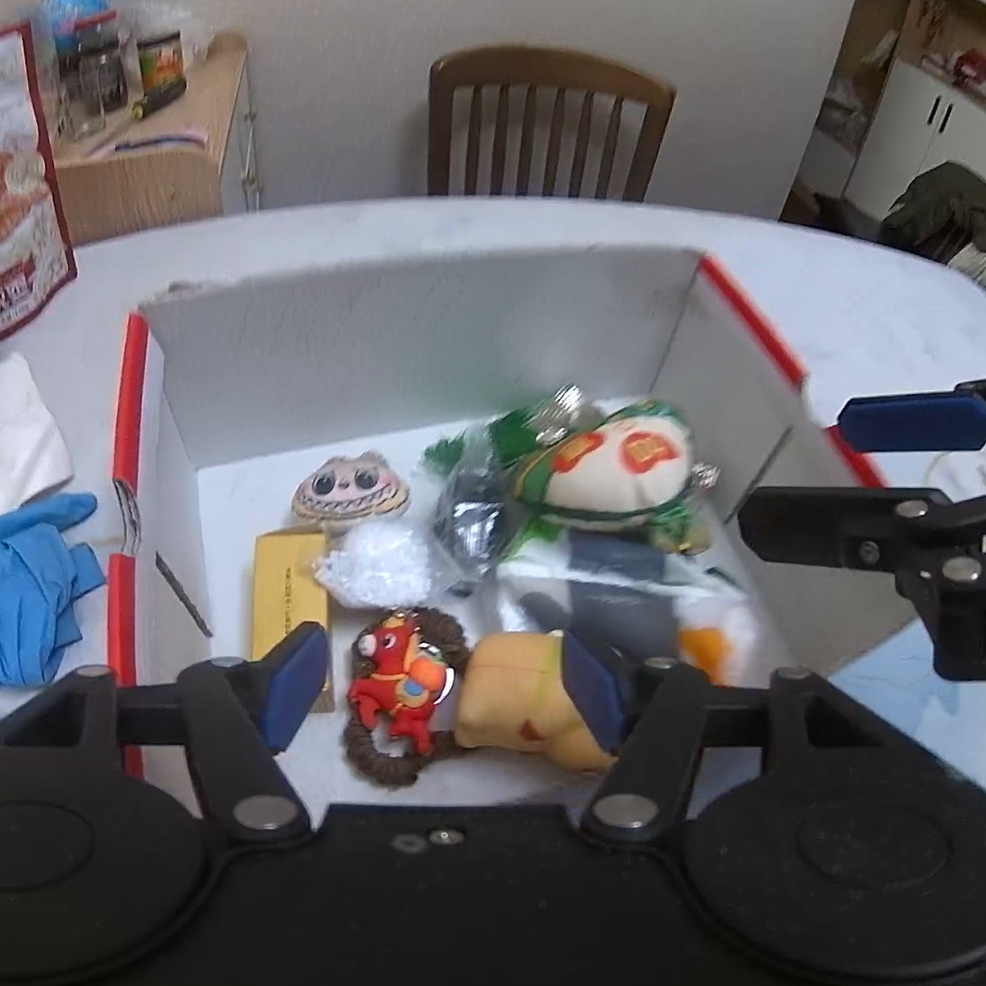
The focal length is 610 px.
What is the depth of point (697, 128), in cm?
107.8
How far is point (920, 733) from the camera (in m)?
0.240
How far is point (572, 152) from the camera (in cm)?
100.9
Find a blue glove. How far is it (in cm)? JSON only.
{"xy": [20, 590], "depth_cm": 22.2}
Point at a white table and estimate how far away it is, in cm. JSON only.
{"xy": [870, 296], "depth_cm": 49.6}
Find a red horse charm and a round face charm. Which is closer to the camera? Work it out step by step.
Red horse charm: pixel (399, 685), depth ~ 22.3 cm
Round face charm: pixel (350, 488), depth ~ 26.3 cm
Compare the depths: 22.3 < 26.3
Closer to the camera: red horse charm
